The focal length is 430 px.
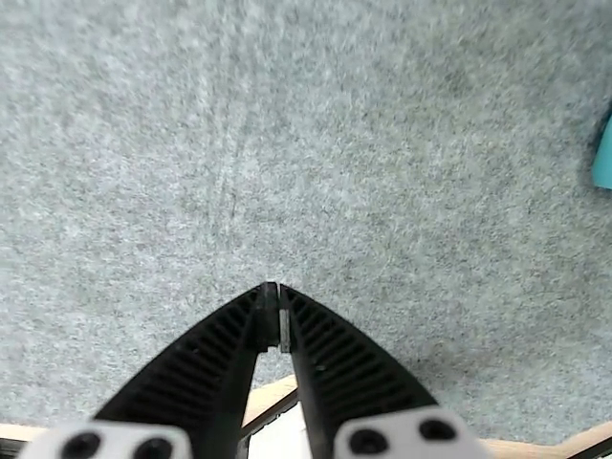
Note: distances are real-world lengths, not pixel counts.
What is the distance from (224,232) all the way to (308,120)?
0.070 m

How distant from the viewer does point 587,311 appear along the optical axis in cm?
24.4

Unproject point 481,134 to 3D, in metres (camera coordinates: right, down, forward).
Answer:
(0.083, -0.040, 0.193)

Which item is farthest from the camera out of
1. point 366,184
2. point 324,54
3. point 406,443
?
point 366,184

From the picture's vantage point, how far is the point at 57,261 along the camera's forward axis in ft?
0.733

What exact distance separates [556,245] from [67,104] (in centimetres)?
24.0

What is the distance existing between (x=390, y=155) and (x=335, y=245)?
5.3 centimetres

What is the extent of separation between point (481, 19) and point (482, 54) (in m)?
0.013

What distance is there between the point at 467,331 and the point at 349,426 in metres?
0.200

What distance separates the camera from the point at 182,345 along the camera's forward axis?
0.331 ft

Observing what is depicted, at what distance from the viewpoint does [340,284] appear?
23.2 centimetres

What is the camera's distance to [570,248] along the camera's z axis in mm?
223

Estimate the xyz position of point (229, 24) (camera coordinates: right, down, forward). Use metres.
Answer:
(-0.025, -0.078, 0.170)

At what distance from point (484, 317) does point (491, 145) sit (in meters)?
0.102

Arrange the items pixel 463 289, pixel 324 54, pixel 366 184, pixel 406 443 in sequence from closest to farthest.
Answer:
pixel 406 443, pixel 324 54, pixel 366 184, pixel 463 289

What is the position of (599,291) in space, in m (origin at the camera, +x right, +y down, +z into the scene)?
(0.166, 0.036, 0.237)

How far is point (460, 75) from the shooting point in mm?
181

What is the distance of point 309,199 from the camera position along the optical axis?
208 millimetres

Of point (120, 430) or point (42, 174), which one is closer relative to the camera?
point (120, 430)

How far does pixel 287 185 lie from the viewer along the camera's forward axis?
0.669 ft

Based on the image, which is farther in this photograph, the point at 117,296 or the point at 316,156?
the point at 117,296

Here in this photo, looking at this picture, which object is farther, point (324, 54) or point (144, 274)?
point (144, 274)

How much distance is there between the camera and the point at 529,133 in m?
0.193
